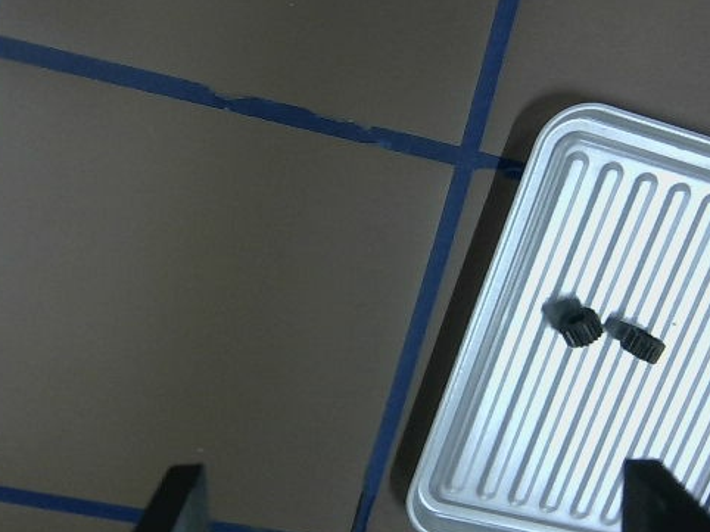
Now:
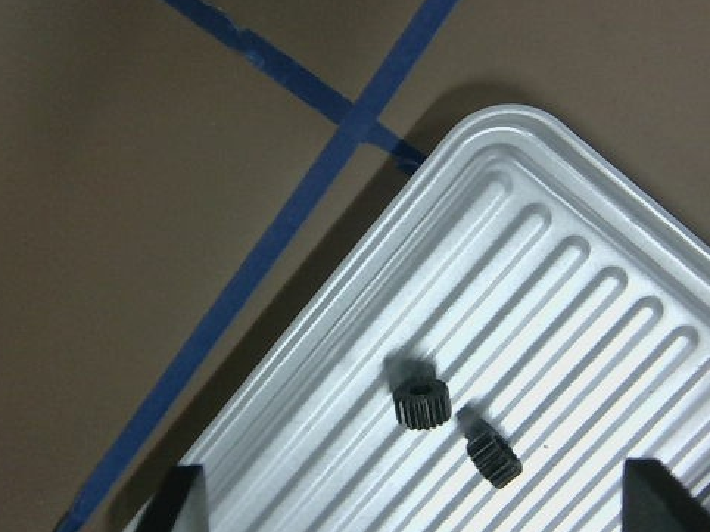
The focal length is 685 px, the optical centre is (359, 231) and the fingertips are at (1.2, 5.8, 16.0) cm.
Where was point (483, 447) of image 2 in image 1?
[632, 340]
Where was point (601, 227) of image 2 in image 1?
[660, 161]
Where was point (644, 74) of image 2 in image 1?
[651, 46]
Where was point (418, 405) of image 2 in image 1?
[580, 328]
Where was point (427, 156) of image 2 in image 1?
[526, 163]
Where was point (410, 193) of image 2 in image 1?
[522, 191]
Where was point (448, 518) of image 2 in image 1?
[624, 397]
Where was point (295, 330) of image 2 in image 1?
[477, 312]
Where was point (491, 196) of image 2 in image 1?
[575, 170]
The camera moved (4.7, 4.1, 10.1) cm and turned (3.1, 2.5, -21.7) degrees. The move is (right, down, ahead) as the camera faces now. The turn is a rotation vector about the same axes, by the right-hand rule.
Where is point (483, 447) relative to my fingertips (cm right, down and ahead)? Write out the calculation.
Match in image 1: (632, 340)
Lens distortion: small
With the camera's turn undone = (632, 340) rotated by (-3.1, -2.5, 21.7) degrees = (536, 464)
Disparity in x = 536 - 483 = 53 px
Pixels from centre = 536 - 359 = 177 px
Depth = (focal length · move right - pixels from centre · move ahead) / disparity = (685 · 4.7 - 177 · 10.1) / 53 = (3219.5 - 1787.7) / 53 = 1431.8 / 53 = 27.0 cm
Right of the camera = (x - centre x) · depth / focal length = (483 - 359) · 27.0 / 685 = 4.9 cm
Down from the camera = (y - centre y) · depth / focal length = (447 - 231) · 27.0 / 685 = 8.5 cm
From the fingertips = (right, down, depth) - fingertips = (4.9, 8.5, 27.0) - (1.2, 5.8, 16.0) = (3.7, 2.7, 11.0) cm
Is that point where the fingertips would close? no
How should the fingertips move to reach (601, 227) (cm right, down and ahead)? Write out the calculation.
Match in image 1: (660, 161)
Lens distortion: small
With the camera's turn undone = (660, 161) rotated by (-3.1, -2.5, 21.7) degrees = (623, 307)
Disparity in y = 307 - 227 = 80 px
Pixels from centre = 307 - 231 = 76 px
Depth = (focal length · move down - pixels from centre · move ahead) / disparity = (685 · 4.1 - 76 · 10.1) / 80 = (2808.5 - 767.6) / 80 = 2040.9 / 80 = 25.5 cm
Right of the camera = (x - centre x) · depth / focal length = (601 - 359) · 25.5 / 685 = 9.0 cm
Down from the camera = (y - centre y) · depth / focal length = (227 - 231) · 25.5 / 685 = -0.1 cm
From the fingertips = (right, down, depth) - fingertips = (9.0, -0.1, 25.5) - (1.2, 5.8, 16.0) = (7.8, -5.9, 9.5) cm
Is that point where the fingertips would close? no
